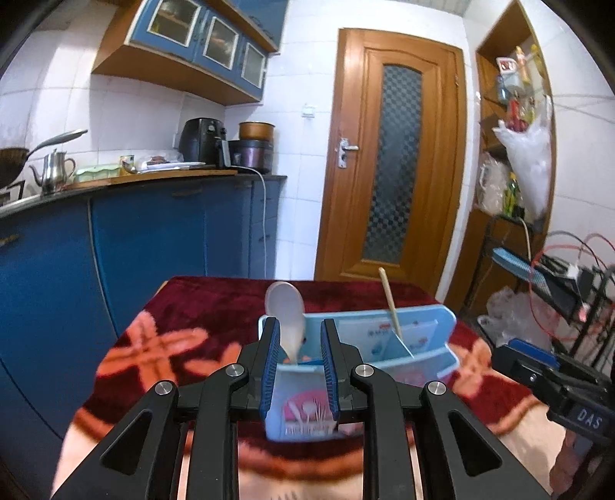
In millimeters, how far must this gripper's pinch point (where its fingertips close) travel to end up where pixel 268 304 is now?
47

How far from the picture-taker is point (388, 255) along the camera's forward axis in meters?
1.43

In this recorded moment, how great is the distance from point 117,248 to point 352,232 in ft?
4.02

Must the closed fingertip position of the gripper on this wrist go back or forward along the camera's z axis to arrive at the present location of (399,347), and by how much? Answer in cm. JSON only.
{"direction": "forward", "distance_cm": 7.4}

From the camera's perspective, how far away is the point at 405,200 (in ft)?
4.26

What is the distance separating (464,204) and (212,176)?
4.583 feet

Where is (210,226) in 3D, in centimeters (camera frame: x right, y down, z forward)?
(-36.6, -14.8, 89.5)

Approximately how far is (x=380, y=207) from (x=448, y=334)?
4.080ft

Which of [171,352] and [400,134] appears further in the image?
[400,134]

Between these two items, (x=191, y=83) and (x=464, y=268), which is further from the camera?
(x=464, y=268)

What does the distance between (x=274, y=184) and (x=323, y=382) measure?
139.8 centimetres

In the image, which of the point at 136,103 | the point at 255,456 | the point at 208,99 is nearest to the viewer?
the point at 255,456

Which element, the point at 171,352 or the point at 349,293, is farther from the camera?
the point at 349,293

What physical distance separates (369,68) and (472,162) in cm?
84.9

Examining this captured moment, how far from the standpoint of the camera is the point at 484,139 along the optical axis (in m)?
0.91

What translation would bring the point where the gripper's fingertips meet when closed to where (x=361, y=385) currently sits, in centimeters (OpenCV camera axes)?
(2.0, 0.6, -5.9)

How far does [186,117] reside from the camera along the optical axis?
1110mm

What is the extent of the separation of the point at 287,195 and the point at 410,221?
0.81 meters

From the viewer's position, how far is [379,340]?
0.21 meters

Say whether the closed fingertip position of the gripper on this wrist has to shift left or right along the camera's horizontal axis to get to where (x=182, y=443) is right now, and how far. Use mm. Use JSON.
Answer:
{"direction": "left", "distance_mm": 40}

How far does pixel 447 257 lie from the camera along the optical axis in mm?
1338

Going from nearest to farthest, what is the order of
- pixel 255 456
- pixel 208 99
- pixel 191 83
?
pixel 255 456 < pixel 191 83 < pixel 208 99

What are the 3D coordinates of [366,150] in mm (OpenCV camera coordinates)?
(370, -650, 1231)

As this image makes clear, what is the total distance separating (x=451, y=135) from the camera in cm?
108.4

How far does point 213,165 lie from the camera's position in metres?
0.80

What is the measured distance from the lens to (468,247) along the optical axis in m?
1.10

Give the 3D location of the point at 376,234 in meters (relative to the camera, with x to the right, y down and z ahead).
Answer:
(0.456, -0.180, 1.401)
